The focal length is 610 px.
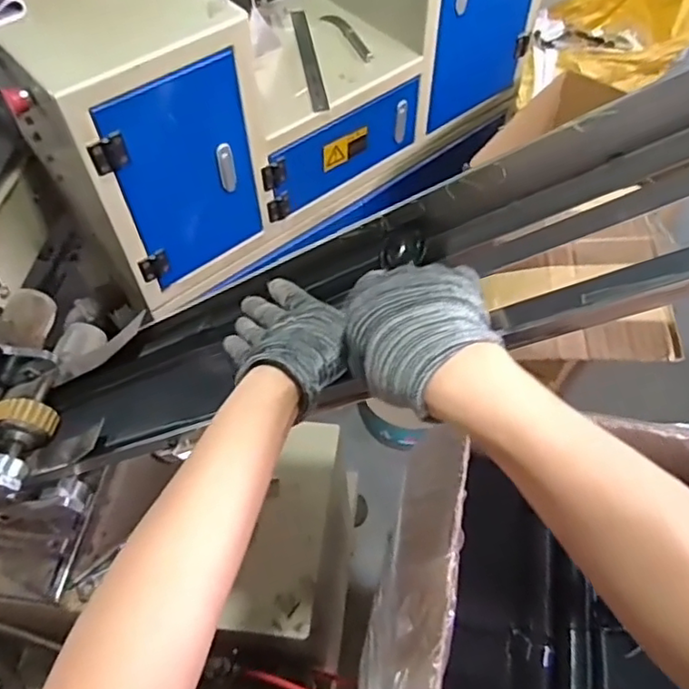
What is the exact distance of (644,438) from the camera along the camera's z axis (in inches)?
25.79

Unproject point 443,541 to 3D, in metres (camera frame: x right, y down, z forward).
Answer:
(0.097, 0.193, 0.595)

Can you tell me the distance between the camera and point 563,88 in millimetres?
1321

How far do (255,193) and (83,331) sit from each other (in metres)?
0.377

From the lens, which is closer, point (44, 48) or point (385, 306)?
point (385, 306)

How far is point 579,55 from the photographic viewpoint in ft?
4.791

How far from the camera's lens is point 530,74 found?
4.743 feet

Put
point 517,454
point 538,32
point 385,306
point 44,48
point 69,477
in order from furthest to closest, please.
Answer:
point 538,32
point 44,48
point 69,477
point 385,306
point 517,454

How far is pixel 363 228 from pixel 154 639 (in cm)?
32.7

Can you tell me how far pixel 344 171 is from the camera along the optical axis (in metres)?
1.208

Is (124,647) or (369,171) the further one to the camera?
(369,171)

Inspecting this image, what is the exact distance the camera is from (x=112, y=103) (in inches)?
30.96

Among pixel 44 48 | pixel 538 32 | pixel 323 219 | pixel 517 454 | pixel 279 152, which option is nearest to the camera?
pixel 517 454

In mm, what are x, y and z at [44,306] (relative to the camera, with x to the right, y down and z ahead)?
(-421, -54, 857)

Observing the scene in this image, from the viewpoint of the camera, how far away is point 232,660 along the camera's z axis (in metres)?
0.842

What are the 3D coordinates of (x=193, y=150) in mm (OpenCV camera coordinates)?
(-230, -296, 929)

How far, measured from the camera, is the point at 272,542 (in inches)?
33.00

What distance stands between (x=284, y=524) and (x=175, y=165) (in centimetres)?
55.6

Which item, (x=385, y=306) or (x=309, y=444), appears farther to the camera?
(x=309, y=444)

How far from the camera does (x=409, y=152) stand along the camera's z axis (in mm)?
1310

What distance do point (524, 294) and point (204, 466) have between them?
0.237m

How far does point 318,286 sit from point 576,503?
0.915ft

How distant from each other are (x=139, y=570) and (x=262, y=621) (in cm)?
52.3
